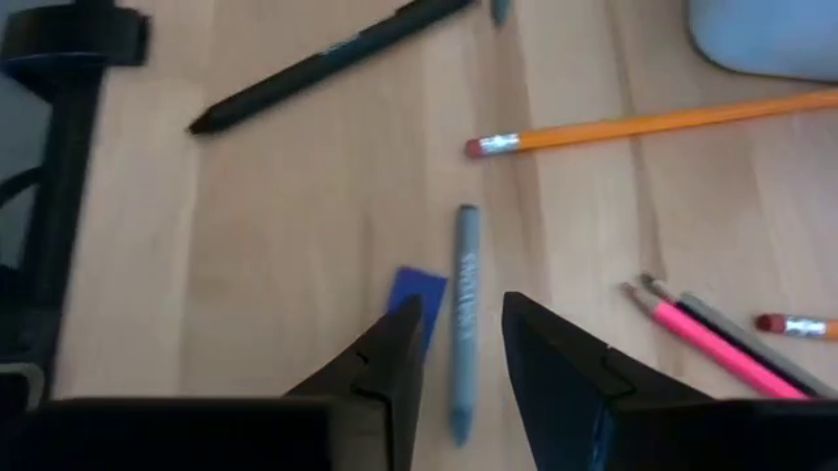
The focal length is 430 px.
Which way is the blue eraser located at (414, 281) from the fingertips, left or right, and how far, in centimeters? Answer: left 1.3 cm
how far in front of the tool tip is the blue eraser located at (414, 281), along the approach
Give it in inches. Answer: roughly 2.0 in
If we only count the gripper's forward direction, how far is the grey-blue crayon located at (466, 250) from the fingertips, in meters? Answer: roughly 0.058 m
